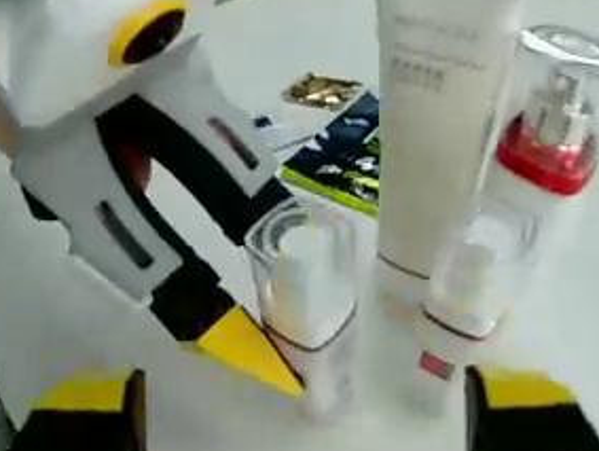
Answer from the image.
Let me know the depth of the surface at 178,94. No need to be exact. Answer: ~16 cm.
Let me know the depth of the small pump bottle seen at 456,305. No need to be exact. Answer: ~14 cm.
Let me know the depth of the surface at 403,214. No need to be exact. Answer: ~20 cm.
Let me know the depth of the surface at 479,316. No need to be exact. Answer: ~14 cm.
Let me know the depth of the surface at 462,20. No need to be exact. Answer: ~13 cm.
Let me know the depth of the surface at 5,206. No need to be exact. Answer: ~34 cm.
